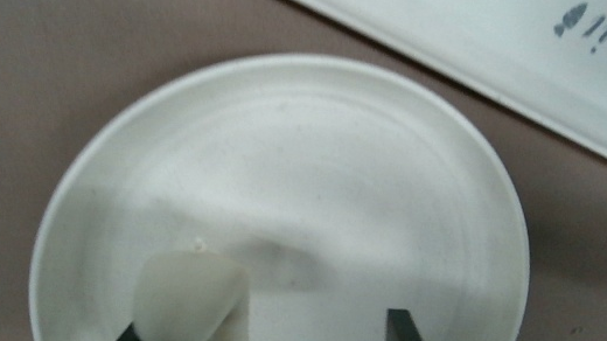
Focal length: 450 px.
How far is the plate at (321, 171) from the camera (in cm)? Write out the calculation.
True size ≈ 19.1 cm
Edge pixels: (69, 169), (518, 327)
Apparent size = √((518 - 69)² + (327 - 169)²) = 476 px
Distance from the camera = focal length · true size / apparent size = 450 · 19.1 / 476 = 18.1 cm
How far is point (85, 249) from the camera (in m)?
0.177
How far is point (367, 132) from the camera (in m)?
0.181
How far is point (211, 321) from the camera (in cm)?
14.0
